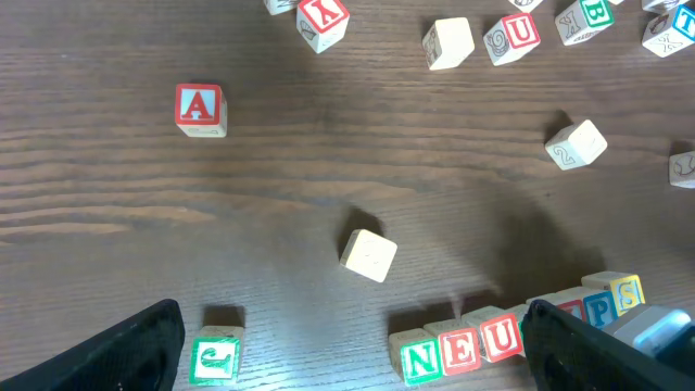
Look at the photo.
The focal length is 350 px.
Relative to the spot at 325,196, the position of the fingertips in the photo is lower.
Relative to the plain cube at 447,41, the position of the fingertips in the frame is lower.
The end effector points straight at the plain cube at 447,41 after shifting 0.081 m to the right and 0.059 m up.
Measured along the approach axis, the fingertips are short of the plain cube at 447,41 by 0.244 m.
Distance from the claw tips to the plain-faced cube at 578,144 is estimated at 0.292 m.
